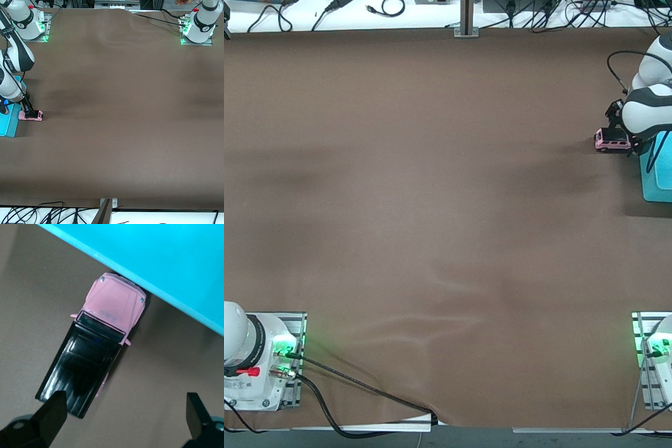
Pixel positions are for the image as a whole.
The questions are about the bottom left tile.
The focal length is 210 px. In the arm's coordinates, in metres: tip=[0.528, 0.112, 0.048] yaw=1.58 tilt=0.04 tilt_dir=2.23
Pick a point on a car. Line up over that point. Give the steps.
Car: at (96, 338)
Spot straight below the gripper: (129, 373)
Error right in the picture ≈ -0.026 m
Error up in the picture ≈ 0.046 m
Picture right, in the arm's axes = (cos(yaw), sin(yaw)) = (cos(1.58), sin(1.58)) = (-0.009, 1.000)
Picture up, in the arm's axes = (-sin(yaw), cos(yaw)) = (-1.000, -0.009)
Move = error right * picture right + error up * picture up = -0.026 * (-0.009, 1.000) + 0.046 * (-1.000, -0.009) = (-0.046, -0.026) m
New position = tip + move = (0.528, 0.112) + (-0.046, -0.026) = (0.482, 0.086) m
Length of the move = sqrt((-0.046)^2 + (-0.026)^2) = 0.053 m
Lined up to begin with (within 0.02 m)? 0.053 >= 0.02, so no
